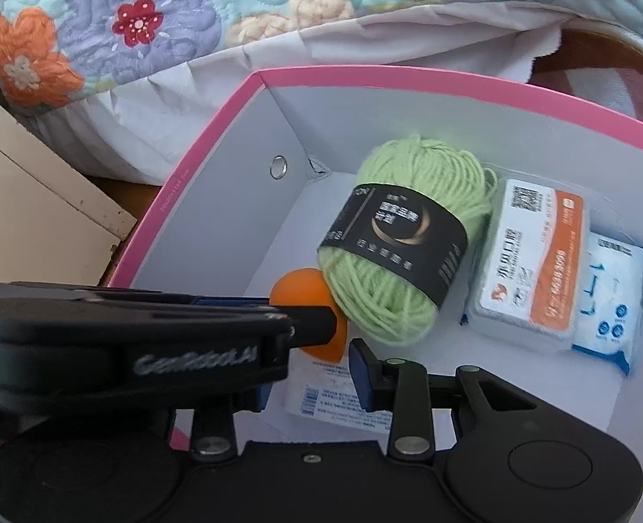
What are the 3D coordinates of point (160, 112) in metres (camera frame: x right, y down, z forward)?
(-0.148, -0.139, 0.266)

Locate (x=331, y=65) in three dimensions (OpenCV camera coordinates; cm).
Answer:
(0.6, -10.8, 16.4)

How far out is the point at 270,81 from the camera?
19.2cm

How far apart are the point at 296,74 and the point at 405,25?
83mm

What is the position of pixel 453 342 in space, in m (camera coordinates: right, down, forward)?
(0.076, 0.046, 0.180)

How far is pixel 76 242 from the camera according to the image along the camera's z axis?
28.9 centimetres

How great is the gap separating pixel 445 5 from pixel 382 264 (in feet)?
0.528

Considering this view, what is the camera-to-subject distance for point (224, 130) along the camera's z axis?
0.188 meters

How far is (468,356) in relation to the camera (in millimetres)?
174

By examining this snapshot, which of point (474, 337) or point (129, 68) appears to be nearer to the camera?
point (474, 337)

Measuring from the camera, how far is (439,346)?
0.599 feet

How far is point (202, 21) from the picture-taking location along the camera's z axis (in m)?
0.199

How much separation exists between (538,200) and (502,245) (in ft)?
0.115

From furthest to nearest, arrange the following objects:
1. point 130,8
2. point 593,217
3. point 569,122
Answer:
1. point 130,8
2. point 593,217
3. point 569,122

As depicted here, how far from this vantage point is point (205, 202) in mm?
194

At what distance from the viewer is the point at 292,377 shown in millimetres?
186

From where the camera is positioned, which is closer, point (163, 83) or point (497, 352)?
point (497, 352)

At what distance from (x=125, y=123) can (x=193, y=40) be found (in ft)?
0.392

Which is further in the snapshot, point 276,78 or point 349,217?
point 276,78

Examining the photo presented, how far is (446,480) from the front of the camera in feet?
0.154

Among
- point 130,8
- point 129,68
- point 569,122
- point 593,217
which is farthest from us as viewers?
point 129,68

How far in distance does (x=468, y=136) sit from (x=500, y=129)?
0.020 m

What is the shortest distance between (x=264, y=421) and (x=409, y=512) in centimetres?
17.5
